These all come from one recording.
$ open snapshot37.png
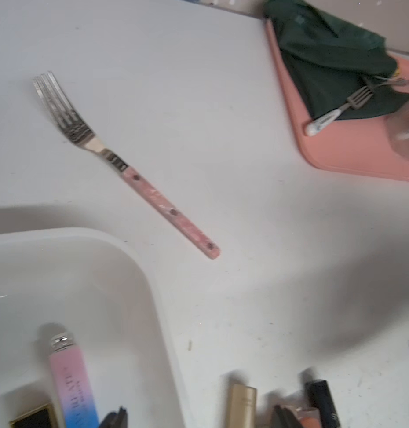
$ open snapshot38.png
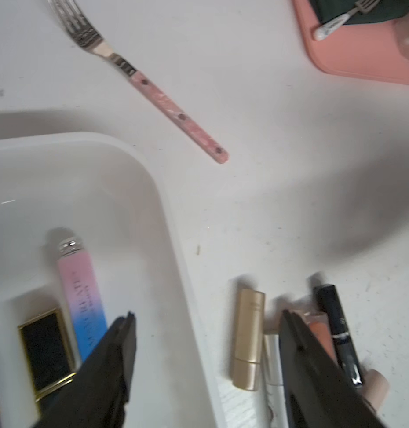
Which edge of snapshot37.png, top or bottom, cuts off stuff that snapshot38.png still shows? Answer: bottom
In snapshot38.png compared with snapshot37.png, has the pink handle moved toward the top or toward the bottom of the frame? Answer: toward the top
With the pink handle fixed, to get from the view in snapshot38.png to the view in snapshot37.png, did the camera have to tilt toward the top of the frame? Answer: yes
